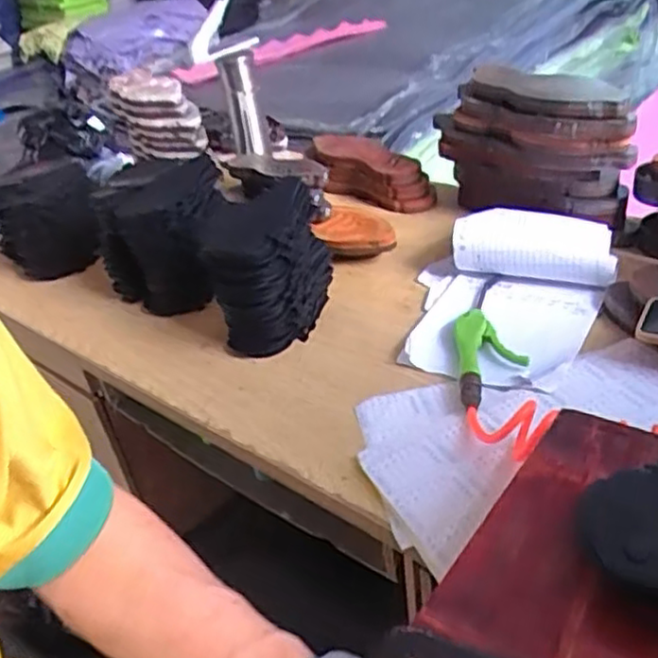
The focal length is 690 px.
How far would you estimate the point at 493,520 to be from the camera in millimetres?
506

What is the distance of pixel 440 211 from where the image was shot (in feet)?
3.760

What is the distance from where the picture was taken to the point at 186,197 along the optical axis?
2.976 ft

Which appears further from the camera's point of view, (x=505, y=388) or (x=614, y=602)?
(x=505, y=388)

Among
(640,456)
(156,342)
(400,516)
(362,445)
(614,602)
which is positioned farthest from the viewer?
(156,342)

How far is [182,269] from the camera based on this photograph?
2.922ft

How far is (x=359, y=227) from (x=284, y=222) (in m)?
0.255

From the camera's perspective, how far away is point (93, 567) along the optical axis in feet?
1.155

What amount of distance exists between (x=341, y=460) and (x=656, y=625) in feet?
1.075

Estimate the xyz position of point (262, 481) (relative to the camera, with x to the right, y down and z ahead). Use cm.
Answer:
(-8.6, 19.8, 89.0)

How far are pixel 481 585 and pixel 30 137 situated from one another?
2.454 metres

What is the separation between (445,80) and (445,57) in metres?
0.077

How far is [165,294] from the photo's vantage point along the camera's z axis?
95.5 cm

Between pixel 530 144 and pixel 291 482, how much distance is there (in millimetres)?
582

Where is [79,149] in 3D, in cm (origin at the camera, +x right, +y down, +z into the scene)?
(-87.0, -62.5, 239.8)

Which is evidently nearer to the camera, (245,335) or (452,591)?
(452,591)

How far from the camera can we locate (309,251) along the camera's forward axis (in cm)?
86.0

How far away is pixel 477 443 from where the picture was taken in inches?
26.32

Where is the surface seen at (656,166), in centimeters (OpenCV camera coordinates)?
(43.3, -21.4, 90.7)

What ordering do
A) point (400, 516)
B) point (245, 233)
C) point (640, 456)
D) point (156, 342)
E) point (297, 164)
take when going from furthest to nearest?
point (297, 164) → point (156, 342) → point (245, 233) → point (400, 516) → point (640, 456)

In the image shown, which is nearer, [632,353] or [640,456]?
[640,456]

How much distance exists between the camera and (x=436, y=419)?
0.725 metres

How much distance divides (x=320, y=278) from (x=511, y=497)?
45.2 centimetres
